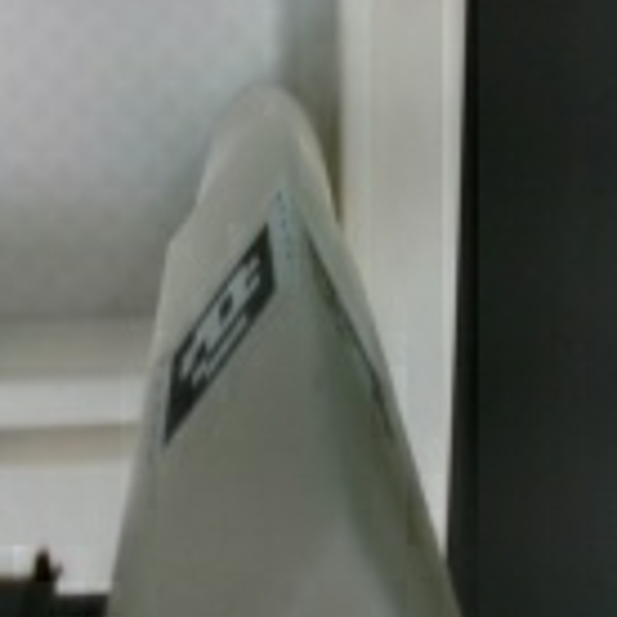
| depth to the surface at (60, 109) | 18.1 centimetres |
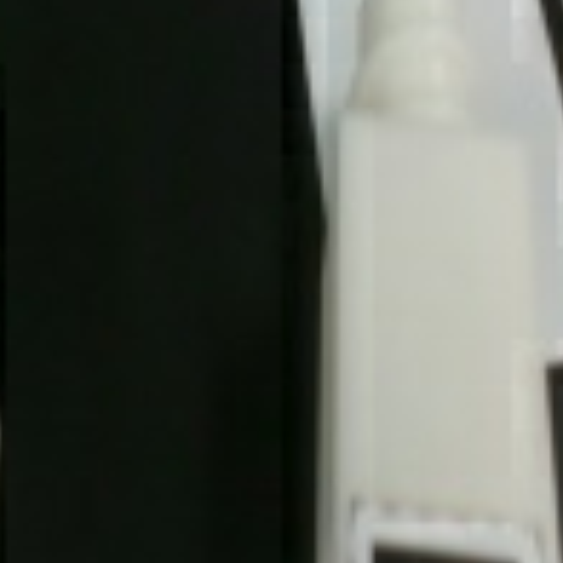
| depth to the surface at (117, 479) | 15.6 centimetres |
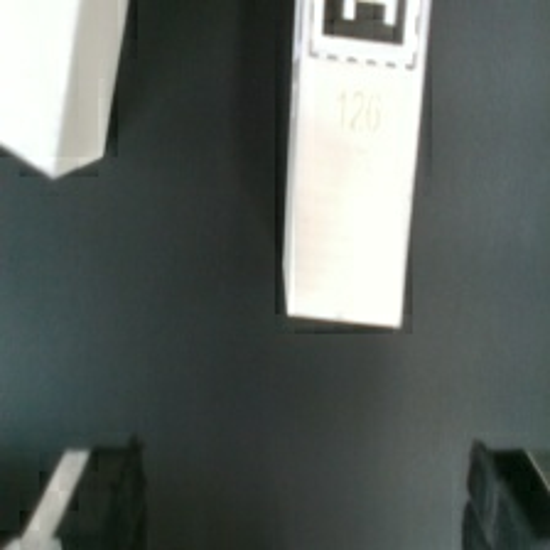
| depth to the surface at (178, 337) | 13.4 centimetres |
